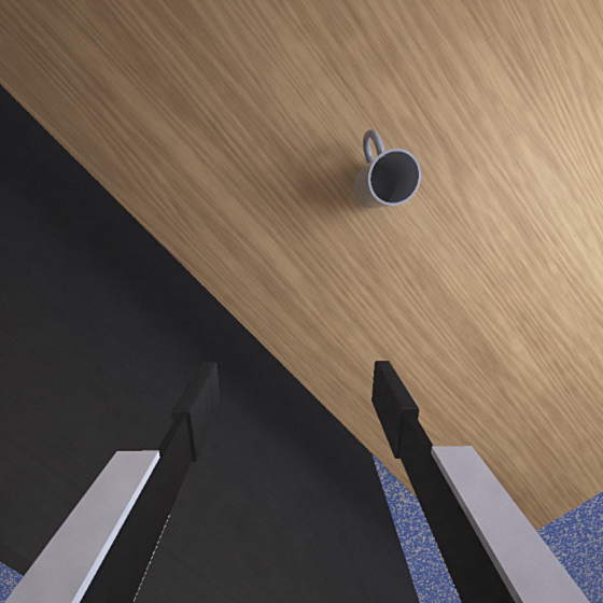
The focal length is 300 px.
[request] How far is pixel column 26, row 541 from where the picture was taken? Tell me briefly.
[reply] Maybe 27.5 cm.
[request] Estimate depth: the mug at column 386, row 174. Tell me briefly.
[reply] Roughly 46.2 cm.
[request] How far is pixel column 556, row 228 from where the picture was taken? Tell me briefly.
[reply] That's 49.2 cm.
